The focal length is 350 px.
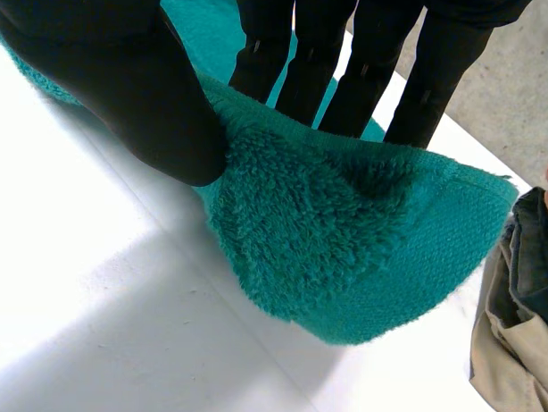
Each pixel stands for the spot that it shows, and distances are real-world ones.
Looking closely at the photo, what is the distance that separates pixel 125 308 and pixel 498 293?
256 mm

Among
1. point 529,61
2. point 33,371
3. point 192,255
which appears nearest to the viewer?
point 33,371

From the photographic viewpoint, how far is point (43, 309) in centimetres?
14.1

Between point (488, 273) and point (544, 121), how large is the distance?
339 millimetres

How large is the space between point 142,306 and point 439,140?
0.439m

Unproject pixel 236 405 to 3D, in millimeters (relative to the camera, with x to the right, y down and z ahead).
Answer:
(-16, 85, 150)

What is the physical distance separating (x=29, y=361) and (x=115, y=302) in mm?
35

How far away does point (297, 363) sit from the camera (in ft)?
0.558

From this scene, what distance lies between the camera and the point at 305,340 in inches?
7.00

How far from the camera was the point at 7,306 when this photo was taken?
13.7 cm

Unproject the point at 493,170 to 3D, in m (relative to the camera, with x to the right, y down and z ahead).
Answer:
(0.311, -0.051, 0.495)

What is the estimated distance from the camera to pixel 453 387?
0.202 m

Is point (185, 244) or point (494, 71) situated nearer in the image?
point (185, 244)

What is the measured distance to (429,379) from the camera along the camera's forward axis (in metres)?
0.198

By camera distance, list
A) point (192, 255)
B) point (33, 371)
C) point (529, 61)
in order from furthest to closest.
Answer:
point (529, 61)
point (192, 255)
point (33, 371)

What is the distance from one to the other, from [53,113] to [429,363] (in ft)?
0.845

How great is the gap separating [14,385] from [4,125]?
0.417 ft

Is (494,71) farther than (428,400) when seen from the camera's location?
Yes

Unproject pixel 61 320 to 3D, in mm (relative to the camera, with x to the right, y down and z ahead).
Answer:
(-86, 46, 141)

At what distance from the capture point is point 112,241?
6.54 inches

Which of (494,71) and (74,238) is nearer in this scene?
(74,238)

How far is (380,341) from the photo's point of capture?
197mm

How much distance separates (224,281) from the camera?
0.580 ft
